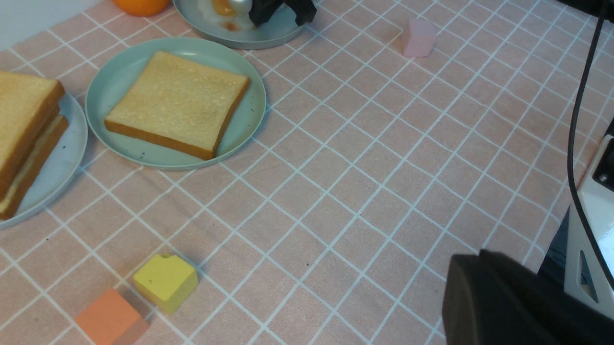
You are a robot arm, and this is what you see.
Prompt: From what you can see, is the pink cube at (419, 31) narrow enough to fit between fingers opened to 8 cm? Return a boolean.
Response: True

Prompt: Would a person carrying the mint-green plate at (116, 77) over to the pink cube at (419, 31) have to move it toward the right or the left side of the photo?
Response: Right.

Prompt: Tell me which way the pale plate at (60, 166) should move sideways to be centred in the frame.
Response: Right.

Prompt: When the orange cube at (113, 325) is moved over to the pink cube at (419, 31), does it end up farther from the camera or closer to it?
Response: Farther.

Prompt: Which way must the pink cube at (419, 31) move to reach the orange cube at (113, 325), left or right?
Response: Left.

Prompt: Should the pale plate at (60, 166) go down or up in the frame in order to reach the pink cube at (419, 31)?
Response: Up.

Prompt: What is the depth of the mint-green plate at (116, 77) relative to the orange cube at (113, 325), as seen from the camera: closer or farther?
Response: Farther.

